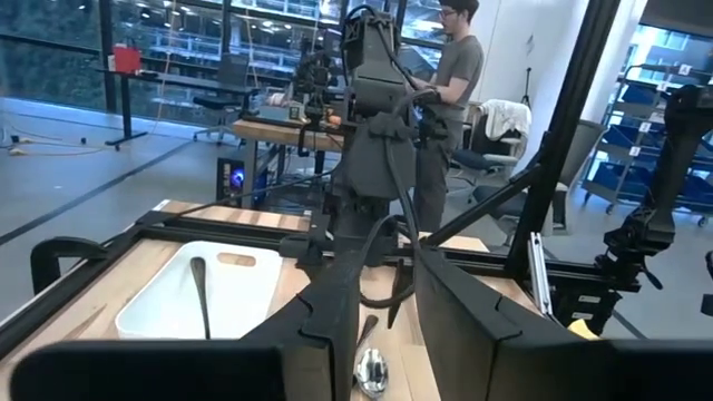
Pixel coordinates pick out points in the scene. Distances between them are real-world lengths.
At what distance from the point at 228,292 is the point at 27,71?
5395mm

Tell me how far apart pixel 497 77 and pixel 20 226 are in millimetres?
4634

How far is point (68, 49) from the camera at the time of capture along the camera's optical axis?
4.068 metres

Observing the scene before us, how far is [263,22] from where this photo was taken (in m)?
3.908

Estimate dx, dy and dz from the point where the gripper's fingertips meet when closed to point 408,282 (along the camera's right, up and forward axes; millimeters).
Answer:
(46, -70, 301)

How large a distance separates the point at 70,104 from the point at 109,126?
0.540 m

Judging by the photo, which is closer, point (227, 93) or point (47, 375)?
point (47, 375)

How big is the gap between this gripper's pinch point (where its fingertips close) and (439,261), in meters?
0.018

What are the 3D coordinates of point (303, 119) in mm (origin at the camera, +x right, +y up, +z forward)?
(-310, 474, 2027)

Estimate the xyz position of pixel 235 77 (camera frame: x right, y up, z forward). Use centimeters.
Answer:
(-134.5, 138.4, 392.6)

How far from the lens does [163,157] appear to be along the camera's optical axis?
375.9 centimetres

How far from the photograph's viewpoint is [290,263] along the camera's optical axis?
66.2cm

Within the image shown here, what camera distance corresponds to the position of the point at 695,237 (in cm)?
397.2

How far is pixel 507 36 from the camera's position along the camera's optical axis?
421.2 cm

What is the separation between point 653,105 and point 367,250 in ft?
16.153

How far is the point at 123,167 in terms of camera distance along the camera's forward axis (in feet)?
10.862

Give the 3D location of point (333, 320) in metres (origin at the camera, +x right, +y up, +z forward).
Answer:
(-0.005, -0.021, 0.064)

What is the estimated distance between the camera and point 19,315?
0.422 metres

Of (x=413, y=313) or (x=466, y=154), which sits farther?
(x=466, y=154)

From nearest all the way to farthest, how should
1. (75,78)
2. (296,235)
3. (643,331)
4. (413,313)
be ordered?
(296,235)
(413,313)
(643,331)
(75,78)

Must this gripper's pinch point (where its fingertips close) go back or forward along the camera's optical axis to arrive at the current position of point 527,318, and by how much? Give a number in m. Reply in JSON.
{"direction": "back", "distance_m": 0.044}

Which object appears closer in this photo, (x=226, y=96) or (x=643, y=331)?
(x=643, y=331)

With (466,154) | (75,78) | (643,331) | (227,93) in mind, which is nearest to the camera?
(643,331)

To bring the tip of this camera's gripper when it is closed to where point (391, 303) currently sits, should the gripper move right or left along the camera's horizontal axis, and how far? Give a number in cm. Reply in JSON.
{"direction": "right", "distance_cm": 2.7}

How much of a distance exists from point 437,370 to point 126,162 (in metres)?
4.067

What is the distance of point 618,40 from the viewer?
3.885 meters

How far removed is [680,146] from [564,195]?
1655mm
